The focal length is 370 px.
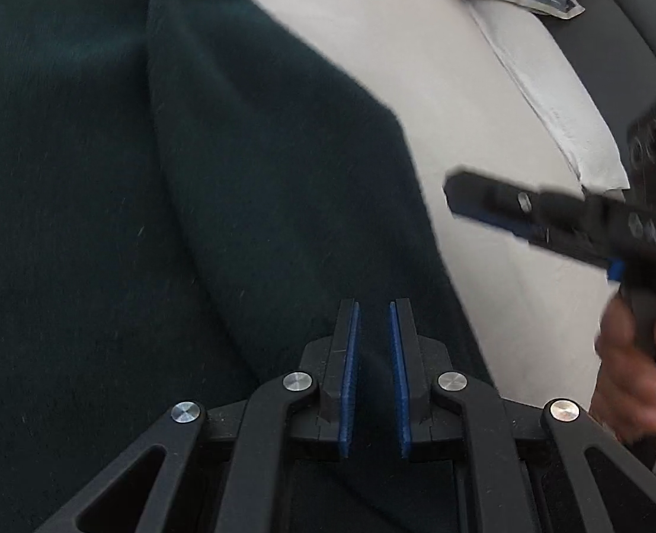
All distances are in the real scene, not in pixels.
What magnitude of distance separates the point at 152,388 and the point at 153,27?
0.645ft

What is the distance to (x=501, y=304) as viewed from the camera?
1.006ft

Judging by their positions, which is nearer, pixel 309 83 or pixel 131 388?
pixel 131 388

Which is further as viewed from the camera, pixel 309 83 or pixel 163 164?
pixel 309 83

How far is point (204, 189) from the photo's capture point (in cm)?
17.0

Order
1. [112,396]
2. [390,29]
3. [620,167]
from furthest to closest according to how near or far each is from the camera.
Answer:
[620,167] > [390,29] > [112,396]

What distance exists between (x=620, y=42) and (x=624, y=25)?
0.10 m

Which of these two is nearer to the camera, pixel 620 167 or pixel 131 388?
pixel 131 388

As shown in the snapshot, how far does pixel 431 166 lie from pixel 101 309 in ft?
0.95

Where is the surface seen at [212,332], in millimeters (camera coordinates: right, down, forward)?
(-53, 31, 160)

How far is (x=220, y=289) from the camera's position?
0.16 m

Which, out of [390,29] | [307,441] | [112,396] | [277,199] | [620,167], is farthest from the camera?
[620,167]

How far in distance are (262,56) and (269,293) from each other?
0.529 feet

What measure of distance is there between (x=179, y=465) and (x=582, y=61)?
1787 mm

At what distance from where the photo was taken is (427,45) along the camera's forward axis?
0.45 meters

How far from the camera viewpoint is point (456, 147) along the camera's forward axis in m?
0.37

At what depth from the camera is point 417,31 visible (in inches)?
17.75

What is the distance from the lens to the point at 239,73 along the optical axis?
0.670ft

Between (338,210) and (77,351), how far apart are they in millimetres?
160

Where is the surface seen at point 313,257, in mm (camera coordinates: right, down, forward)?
(-7, -5, 192)

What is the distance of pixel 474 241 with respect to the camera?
0.32 m

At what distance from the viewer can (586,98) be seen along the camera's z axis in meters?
0.98

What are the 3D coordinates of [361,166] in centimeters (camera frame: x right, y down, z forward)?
(2.2, -6.6, 23.5)
